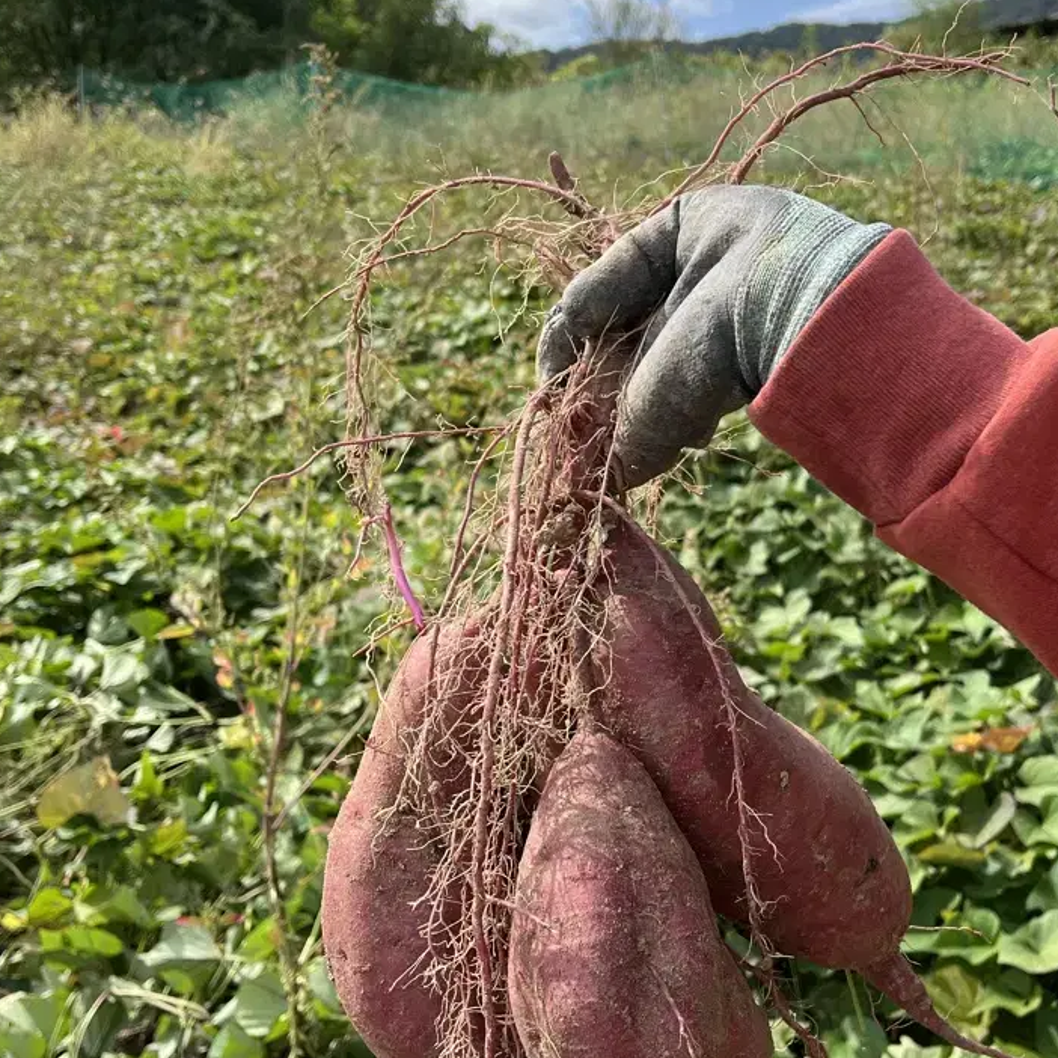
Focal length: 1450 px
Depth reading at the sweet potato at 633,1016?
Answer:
558 mm.
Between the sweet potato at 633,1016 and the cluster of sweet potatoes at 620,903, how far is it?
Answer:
43 mm.
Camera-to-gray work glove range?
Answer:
546 mm.
